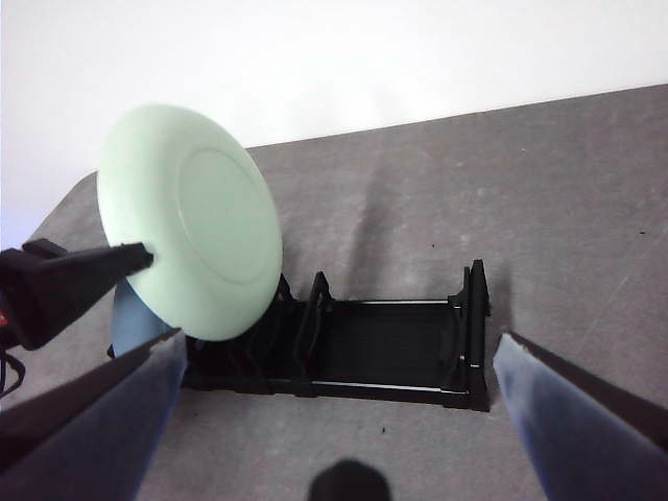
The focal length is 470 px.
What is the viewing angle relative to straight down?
47°

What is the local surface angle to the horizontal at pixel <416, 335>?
1°

